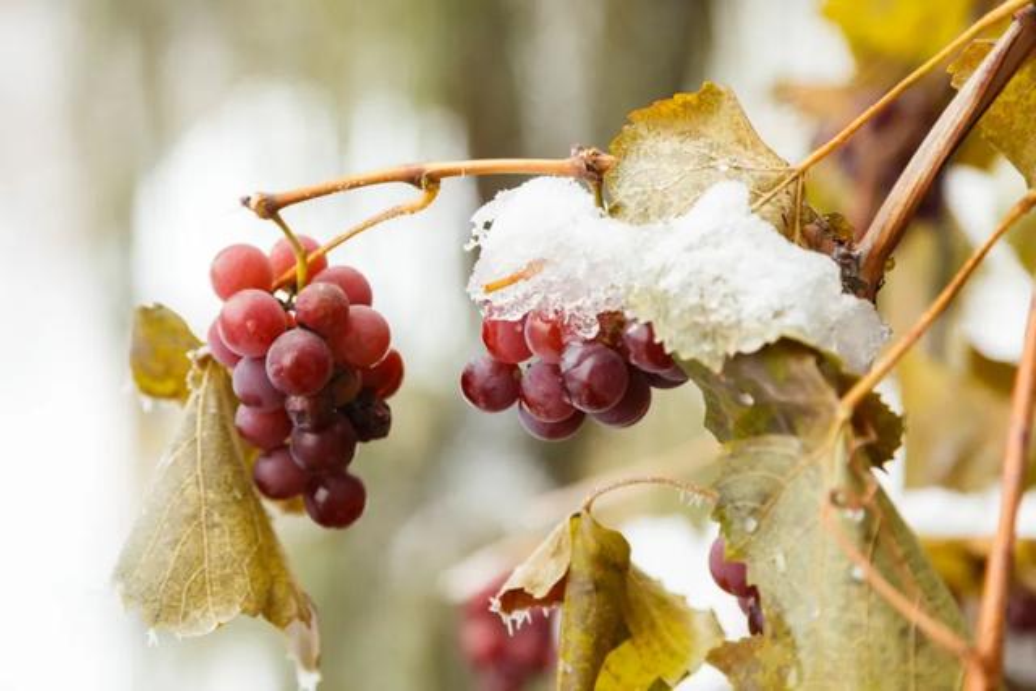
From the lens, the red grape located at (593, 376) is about 15.1 in away.
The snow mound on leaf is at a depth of 14.3 in.
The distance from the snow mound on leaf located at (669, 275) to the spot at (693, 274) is 0.2 in.
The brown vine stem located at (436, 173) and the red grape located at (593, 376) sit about 2.3 in from each other.
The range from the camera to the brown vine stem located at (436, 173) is 15.9 in.
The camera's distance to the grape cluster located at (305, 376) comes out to 16.3 in.
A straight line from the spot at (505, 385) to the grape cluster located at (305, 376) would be 1.8 in long.
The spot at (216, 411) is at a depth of 17.3 in.
